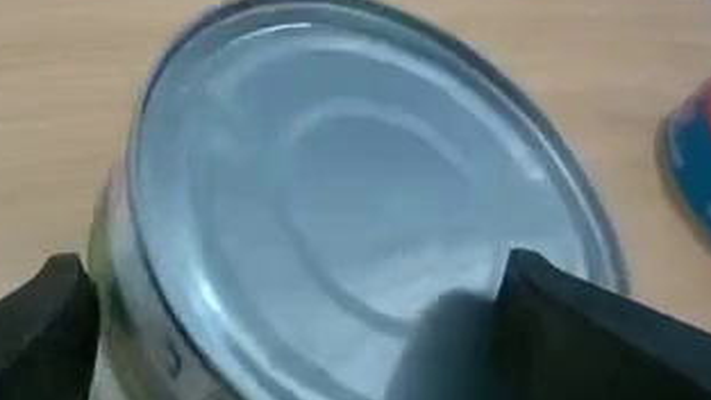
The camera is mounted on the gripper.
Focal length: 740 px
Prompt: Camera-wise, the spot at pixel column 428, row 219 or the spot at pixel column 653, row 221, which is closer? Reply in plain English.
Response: Of the spot at pixel column 428, row 219 and the spot at pixel column 653, row 221, nearest the camera position is the spot at pixel column 428, row 219.

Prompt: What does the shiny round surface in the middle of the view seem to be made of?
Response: Silvery metal

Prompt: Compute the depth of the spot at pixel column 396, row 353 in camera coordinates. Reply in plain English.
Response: The distance from the camera to the spot at pixel column 396, row 353 is 106 mm.

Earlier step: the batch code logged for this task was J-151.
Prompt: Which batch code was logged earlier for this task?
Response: The batch code logged earlier was J-151.

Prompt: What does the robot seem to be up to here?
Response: Grasping or handling a can

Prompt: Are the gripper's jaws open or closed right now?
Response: The gripper is open, with its jaws spread apart.

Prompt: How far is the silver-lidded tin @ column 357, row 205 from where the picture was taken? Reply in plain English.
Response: The silver-lidded tin @ column 357, row 205 is at a depth of 113 mm.

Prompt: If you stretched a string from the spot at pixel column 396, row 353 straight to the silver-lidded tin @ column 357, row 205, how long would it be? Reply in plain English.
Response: The estimated distance from the silver-lidded tin @ column 357, row 205 to the spot at pixel column 396, row 353 is 22 mm.

